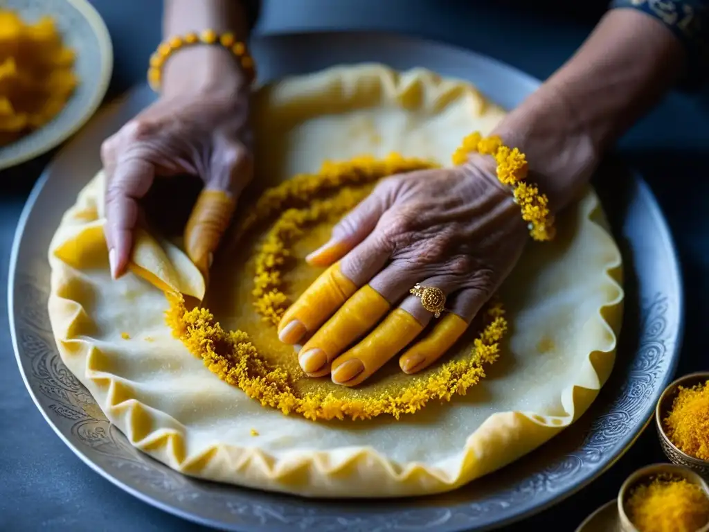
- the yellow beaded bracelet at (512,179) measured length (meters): 0.08
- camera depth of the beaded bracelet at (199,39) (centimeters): 79
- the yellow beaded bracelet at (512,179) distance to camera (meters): 0.71
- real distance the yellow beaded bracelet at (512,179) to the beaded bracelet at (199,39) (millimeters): 250
